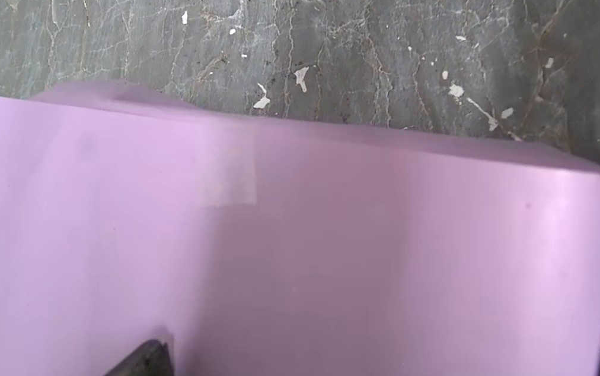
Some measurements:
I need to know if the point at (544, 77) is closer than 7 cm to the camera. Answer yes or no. No.
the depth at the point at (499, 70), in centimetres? Around 13.2 cm.
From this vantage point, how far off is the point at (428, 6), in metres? Around 0.147 m.
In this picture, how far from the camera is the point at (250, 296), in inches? Around 3.7 in.
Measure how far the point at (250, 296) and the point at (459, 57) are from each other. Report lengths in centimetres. Around 10.9 cm.
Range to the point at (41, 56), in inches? Around 12.4 in.
